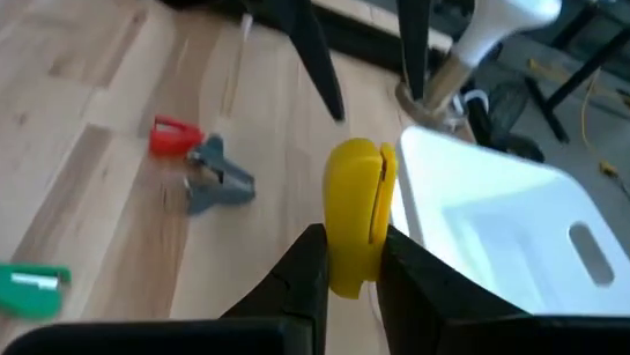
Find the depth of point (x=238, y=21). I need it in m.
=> 0.435
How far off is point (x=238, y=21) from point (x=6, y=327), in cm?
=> 36.4
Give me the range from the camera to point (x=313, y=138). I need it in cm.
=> 35.8
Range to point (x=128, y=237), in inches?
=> 9.2
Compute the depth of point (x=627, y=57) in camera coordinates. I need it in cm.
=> 356.8
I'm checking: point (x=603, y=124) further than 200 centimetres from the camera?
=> yes
